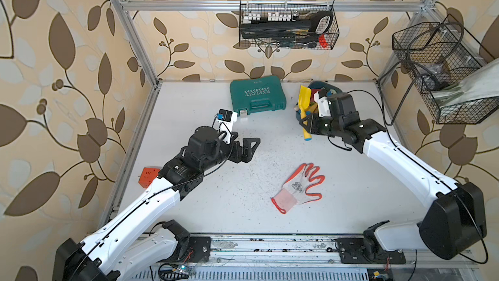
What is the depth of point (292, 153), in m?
0.982
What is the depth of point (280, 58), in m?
1.156
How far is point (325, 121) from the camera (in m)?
0.716
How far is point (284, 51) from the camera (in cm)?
113.1
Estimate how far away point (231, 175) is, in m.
0.920
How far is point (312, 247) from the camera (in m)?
0.765
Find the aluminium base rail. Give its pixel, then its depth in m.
(212, 258), 0.740 m
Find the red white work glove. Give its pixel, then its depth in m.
(293, 190), 0.866 m
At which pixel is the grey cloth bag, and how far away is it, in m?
(493, 80), 0.609 m
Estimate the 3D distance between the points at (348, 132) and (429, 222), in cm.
23.5
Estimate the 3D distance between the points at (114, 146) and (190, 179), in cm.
57.8
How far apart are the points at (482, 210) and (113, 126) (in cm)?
109.1
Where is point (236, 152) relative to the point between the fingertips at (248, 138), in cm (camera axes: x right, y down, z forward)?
-3.0, 2.3, -10.3
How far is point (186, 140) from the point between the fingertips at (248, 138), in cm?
24.2
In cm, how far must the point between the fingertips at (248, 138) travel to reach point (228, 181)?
24.9
